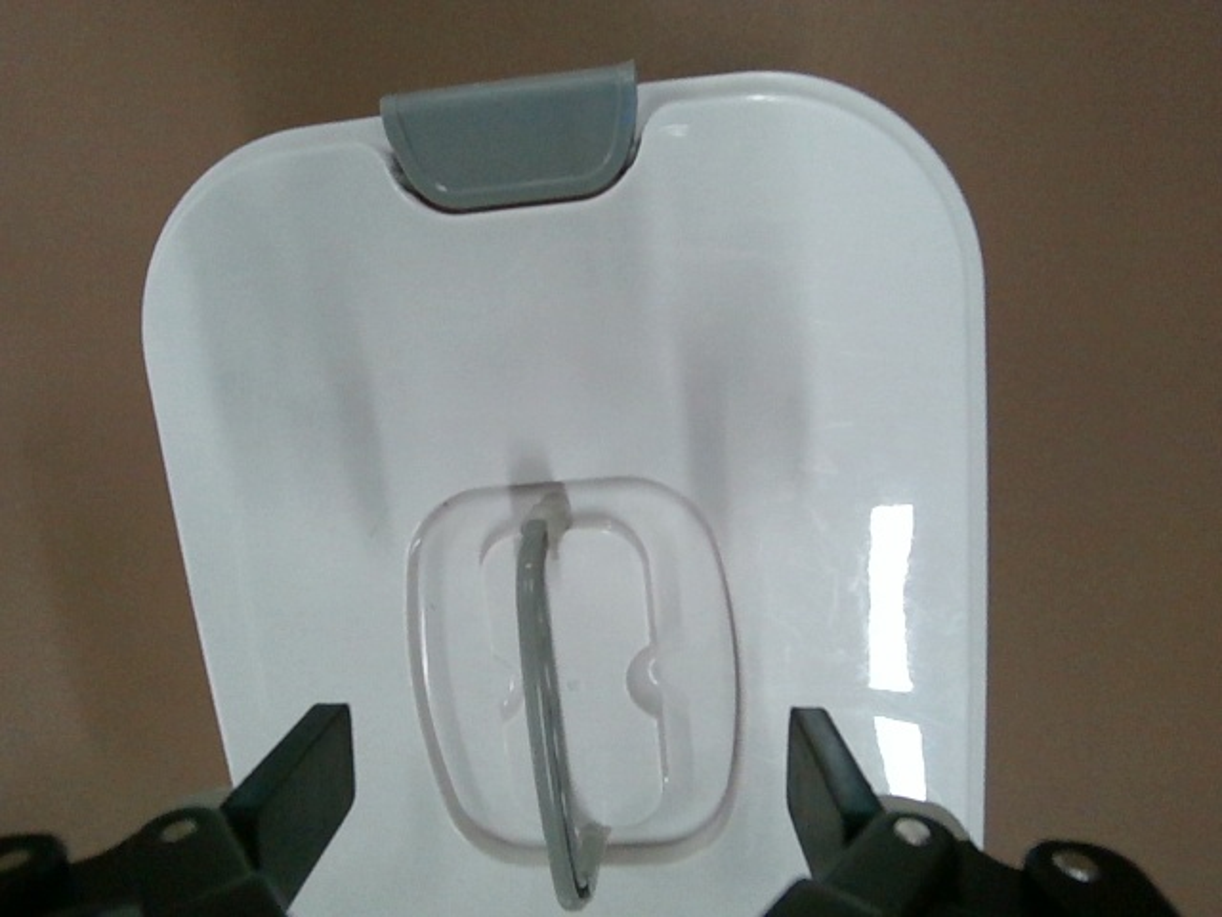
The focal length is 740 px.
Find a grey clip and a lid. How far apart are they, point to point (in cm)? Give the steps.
Grey clip: at (537, 138), depth ≈ 18.2 cm
Lid: at (694, 381), depth ≈ 19.6 cm
Offset across the image ≈ 7.1 cm
Depth offset = 19.6 - 18.2 = 1.4 cm
Total distance = √(offset across the image² + depth offset²) = √(7.1² + 1.4²) = 7.2 cm
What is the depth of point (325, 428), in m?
0.208
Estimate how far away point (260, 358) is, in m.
0.205
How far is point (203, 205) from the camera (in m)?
0.198
